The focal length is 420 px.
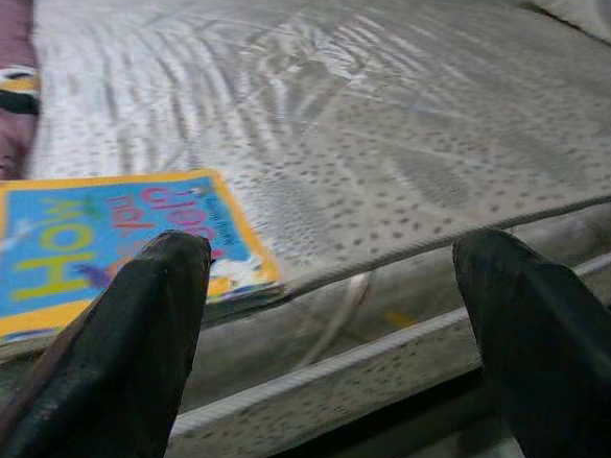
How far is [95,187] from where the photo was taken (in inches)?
13.67

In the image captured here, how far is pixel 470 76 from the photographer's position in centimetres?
60.2

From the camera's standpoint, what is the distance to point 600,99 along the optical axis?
22.68 inches

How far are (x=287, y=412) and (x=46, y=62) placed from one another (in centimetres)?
54.4

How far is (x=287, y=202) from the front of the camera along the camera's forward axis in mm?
370

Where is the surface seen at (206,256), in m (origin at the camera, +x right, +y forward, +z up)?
(-0.023, 0.098, -0.006)

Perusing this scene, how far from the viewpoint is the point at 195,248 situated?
0.296 feet

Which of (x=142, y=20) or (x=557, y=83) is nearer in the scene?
(x=557, y=83)

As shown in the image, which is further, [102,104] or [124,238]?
[102,104]

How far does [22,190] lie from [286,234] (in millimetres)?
207

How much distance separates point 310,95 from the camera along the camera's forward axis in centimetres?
52.6

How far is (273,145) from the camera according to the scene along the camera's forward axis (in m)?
0.44

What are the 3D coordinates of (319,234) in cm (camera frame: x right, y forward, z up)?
(1.1, 34.4, -0.4)

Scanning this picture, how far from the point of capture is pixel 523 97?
1.845 ft

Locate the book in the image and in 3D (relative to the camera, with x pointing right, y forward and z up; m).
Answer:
(91, 246), at (-0.147, 0.289, -0.012)

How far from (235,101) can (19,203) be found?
0.879 ft

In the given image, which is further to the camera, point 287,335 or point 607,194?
point 607,194

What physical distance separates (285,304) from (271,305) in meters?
0.01
